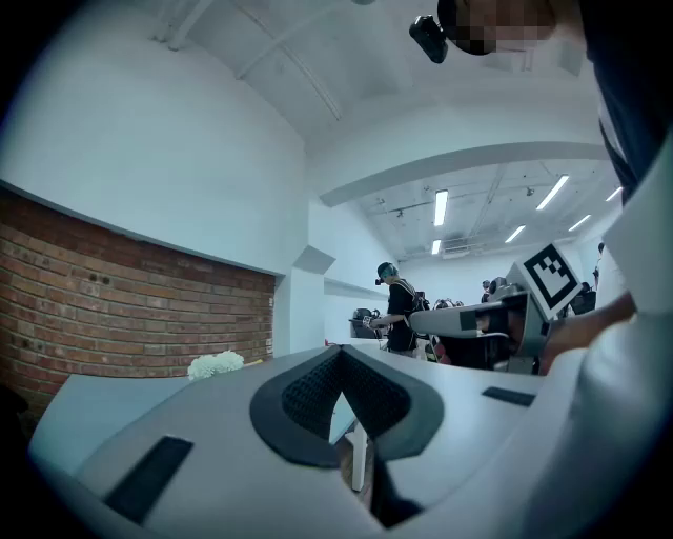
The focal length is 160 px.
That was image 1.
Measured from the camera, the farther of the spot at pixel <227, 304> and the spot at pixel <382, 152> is the spot at pixel <382, 152>.
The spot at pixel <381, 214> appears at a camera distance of 3.25 m.
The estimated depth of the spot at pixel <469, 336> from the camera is 0.12 m.
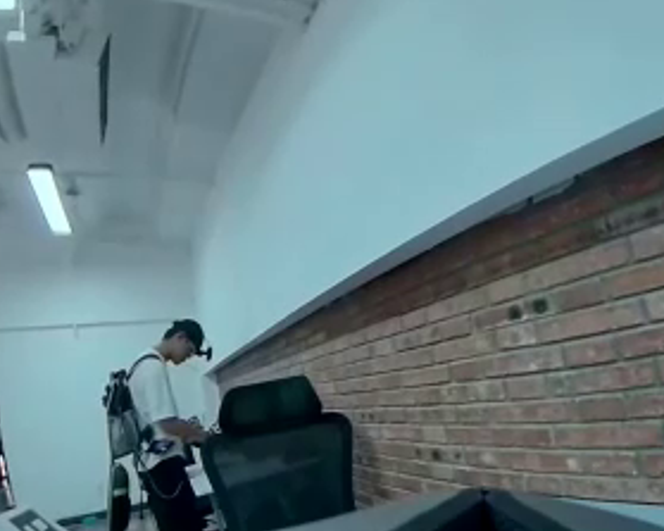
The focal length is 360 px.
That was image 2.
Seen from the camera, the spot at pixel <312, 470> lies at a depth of 1.17 m.
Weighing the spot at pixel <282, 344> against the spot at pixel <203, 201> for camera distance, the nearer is the spot at pixel <282, 344>.
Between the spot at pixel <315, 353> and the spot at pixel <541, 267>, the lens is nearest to the spot at pixel <541, 267>.
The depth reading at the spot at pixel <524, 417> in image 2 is 0.68 m.
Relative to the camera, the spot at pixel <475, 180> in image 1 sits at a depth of 2.17 m.
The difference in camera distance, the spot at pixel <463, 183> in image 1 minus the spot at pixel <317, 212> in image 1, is 1.00 m.
